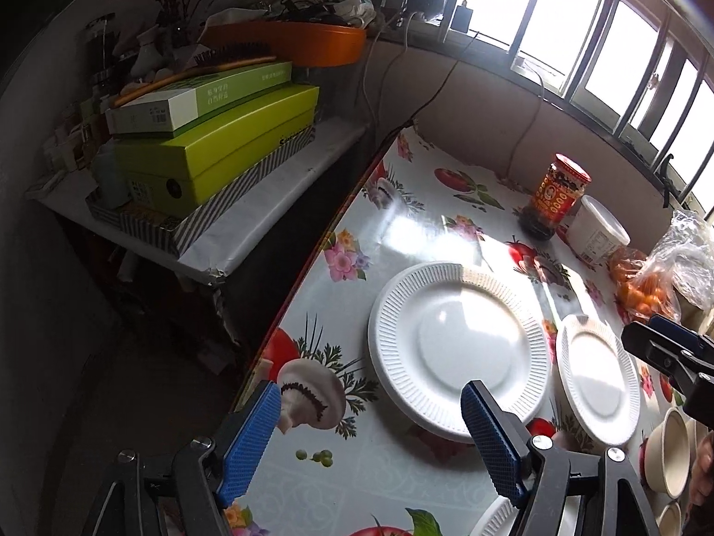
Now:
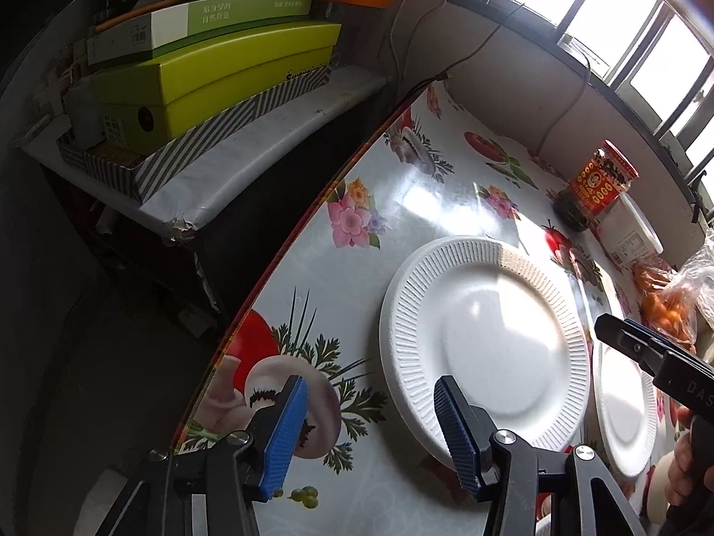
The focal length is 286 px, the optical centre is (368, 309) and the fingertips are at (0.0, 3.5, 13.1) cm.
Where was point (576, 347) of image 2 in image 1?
[534, 336]
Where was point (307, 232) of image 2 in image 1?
[312, 274]
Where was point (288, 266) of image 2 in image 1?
[300, 298]
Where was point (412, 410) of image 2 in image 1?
[398, 392]
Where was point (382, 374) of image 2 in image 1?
[372, 367]
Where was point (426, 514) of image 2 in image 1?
[417, 471]
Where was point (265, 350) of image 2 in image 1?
[289, 355]
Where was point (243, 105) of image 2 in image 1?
[249, 171]
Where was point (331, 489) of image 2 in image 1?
[342, 452]
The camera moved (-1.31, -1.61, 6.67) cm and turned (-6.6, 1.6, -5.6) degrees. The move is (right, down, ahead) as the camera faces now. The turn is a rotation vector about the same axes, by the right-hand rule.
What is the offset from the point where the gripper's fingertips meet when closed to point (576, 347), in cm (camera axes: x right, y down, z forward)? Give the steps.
In image 1: (534, 336)
Lens distortion: too large to triangulate
Estimated depth ≈ 18.4 cm
Right of the camera ≈ 16.7 cm
Down from the camera ≈ 3.0 cm
Offset = (right, down, depth) - fingertips = (16.7, 3.0, 18.4) - (0.0, 3.5, 13.1) = (16.7, -0.5, 5.3) cm
Would closing now pinch that exact spot? no
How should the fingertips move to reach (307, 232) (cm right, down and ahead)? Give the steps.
In image 1: (312, 274)
Lens distortion: small
With the camera's turn undone = (312, 274) rotated by (6.6, -1.6, 5.6) degrees = (308, 234)
Parallax in y = 234 - 232 = 2 px, too small to triangulate
Estimated depth ≈ 15.8 cm
Right of the camera ≈ -3.5 cm
Down from the camera ≈ -4.4 cm
Offset = (right, down, depth) - fingertips = (-3.5, -4.4, 15.8) - (0.0, 3.5, 13.1) = (-3.5, -7.9, 2.7) cm
Would closing now pinch that exact spot? no
